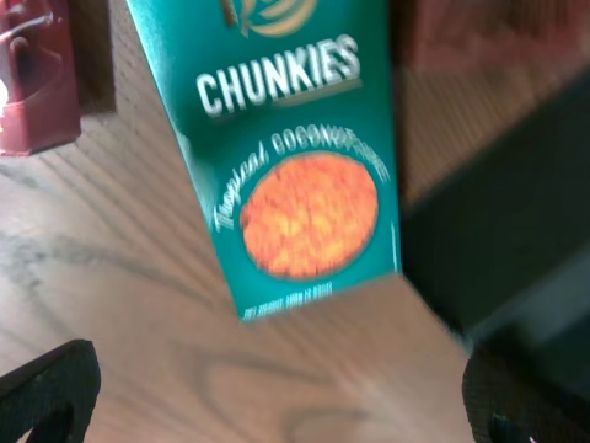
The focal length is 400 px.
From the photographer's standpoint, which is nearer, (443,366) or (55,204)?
(55,204)

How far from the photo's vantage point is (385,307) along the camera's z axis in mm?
260

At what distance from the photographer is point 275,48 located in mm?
125

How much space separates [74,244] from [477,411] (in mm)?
171

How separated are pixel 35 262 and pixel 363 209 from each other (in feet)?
0.49

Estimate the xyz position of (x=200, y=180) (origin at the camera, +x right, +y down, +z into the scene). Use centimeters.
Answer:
(-3.3, -1.5, 13.9)

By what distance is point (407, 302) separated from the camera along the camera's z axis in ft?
0.86

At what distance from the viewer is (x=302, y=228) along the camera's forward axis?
16.1 cm

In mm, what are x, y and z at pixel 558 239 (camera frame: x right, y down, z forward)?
(104, 7, 161)

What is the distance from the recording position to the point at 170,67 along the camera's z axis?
0.391 feet

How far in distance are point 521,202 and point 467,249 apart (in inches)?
1.23

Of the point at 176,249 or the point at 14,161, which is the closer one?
the point at 14,161

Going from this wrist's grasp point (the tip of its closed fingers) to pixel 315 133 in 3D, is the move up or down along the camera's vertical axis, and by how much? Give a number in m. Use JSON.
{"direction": "up", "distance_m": 0.065}

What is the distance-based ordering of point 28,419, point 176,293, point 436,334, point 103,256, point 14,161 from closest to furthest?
point 28,419, point 14,161, point 103,256, point 176,293, point 436,334

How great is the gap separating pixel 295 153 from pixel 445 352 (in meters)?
0.23

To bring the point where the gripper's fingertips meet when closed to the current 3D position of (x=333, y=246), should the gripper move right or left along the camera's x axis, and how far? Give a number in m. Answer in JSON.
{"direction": "right", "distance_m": 0.021}

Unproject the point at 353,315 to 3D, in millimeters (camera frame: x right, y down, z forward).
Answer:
(37, 60, 255)

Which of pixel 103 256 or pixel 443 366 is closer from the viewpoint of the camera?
pixel 103 256

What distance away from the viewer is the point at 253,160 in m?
0.14

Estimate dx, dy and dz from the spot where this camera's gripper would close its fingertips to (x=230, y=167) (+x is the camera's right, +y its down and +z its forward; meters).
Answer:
(-0.018, -0.053, 0.045)

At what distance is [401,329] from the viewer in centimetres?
27.5

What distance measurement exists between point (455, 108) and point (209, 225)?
136mm

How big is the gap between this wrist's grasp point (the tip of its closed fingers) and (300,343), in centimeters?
16.4

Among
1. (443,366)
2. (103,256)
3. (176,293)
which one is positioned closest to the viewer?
(103,256)

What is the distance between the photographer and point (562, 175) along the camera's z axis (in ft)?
0.58

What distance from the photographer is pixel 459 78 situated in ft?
0.63

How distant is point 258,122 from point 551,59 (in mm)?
162
